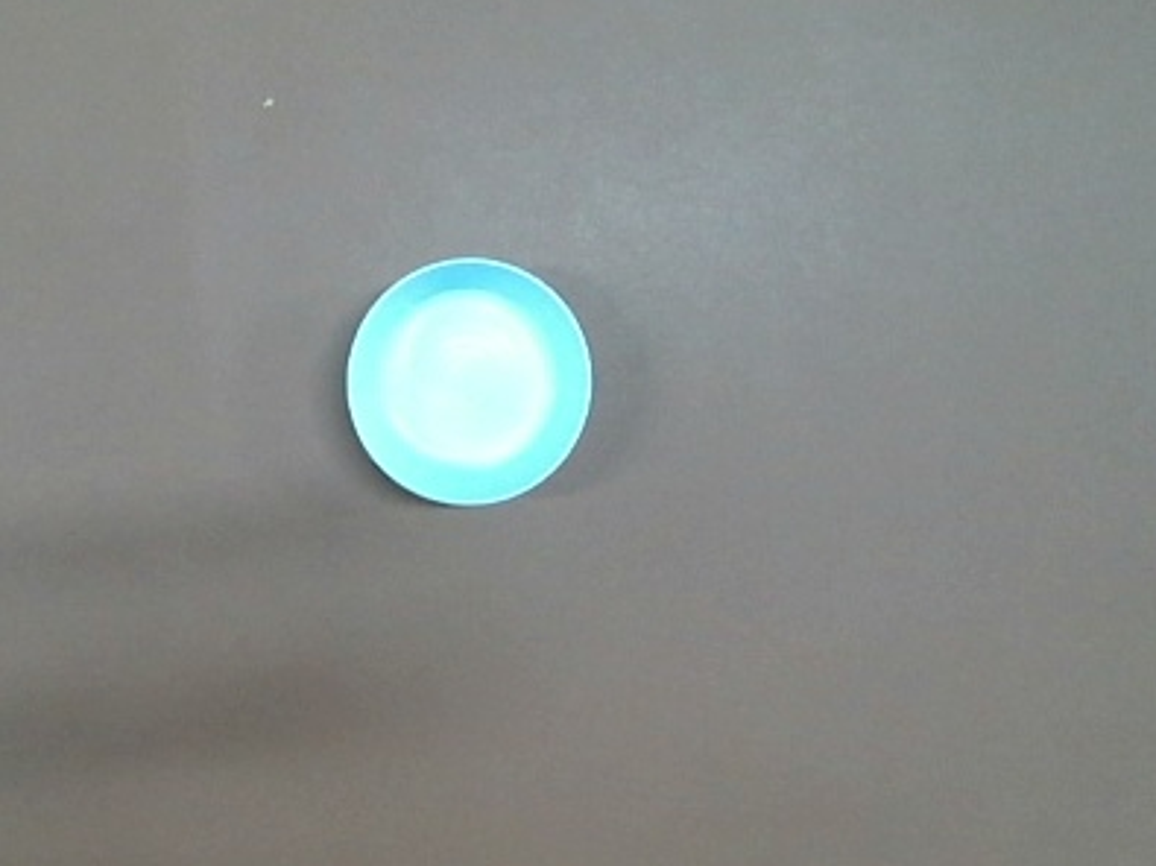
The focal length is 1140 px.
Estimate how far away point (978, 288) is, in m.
0.587
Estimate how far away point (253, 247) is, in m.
0.589
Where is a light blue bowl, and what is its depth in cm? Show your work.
Position in the image: (469, 358)
Edges: (469, 258), (469, 504)
Size in pixels = 504 - 258 = 246 px
Real size ≈ 12.3 cm
Distance from the camera = focal length · real size / size in pixels = 1140 · 12.3 / 246 = 57.0 cm
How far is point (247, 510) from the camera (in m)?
0.613
